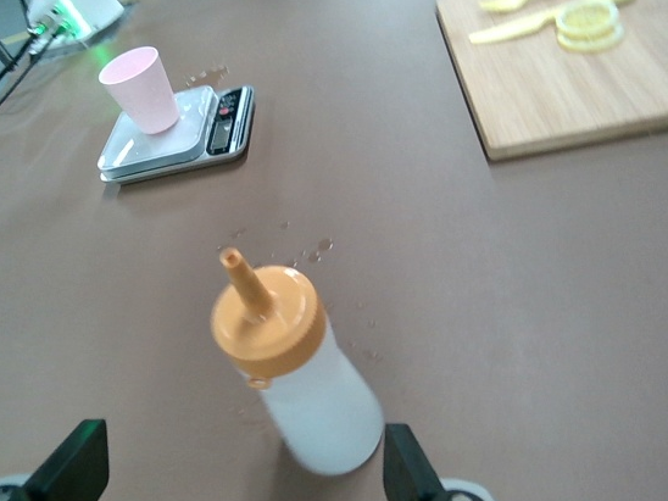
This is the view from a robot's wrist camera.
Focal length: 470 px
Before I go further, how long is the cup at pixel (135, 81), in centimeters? 10.1 cm.
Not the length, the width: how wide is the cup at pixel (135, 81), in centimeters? Just about 6.6 cm.
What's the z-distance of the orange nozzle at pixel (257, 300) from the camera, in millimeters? The orange nozzle at pixel (257, 300) sits about 212 mm away.
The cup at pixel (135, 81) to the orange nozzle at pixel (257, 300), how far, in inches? It comes to 16.5 in.
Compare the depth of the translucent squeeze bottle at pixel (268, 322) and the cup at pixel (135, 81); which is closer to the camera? That would be the translucent squeeze bottle.
